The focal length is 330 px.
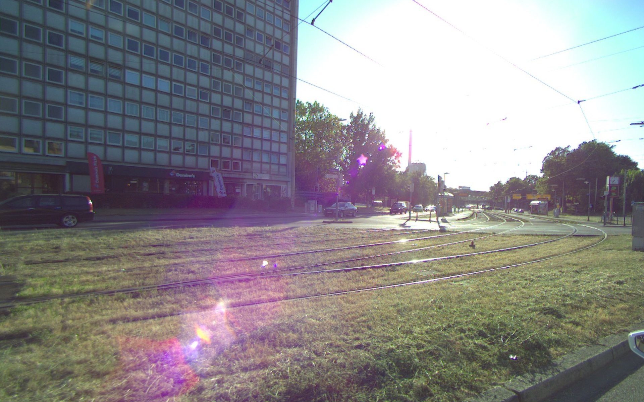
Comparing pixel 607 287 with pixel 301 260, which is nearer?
pixel 607 287

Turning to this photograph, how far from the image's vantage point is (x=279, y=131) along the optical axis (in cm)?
4554

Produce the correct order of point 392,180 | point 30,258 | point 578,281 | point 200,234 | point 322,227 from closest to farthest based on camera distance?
point 578,281, point 30,258, point 200,234, point 322,227, point 392,180

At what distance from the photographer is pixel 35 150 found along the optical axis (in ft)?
89.0

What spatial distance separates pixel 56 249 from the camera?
7752mm

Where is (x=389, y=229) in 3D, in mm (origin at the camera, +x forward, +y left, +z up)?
(15613, -3073, -1213)

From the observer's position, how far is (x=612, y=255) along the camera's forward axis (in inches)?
364

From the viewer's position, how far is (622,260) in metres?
8.55

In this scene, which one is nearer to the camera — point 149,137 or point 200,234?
point 200,234

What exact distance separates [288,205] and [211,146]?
1122 cm

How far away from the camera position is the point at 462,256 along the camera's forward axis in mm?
8999

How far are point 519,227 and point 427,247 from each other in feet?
41.2

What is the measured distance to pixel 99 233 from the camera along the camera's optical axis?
10.1 metres

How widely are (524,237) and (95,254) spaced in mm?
15147

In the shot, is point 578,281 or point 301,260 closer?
point 578,281

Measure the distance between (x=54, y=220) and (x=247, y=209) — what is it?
52.4 feet

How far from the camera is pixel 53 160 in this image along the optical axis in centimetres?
2784

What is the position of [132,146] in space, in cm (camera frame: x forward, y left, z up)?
(3230, 1872, 537)

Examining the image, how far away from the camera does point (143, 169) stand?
3288cm

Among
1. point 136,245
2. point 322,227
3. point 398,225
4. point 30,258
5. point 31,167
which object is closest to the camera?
point 30,258

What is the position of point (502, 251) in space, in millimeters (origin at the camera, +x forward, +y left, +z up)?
(10155, -5488, -1414)

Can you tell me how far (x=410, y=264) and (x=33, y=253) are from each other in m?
8.33

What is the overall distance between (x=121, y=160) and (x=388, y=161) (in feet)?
157
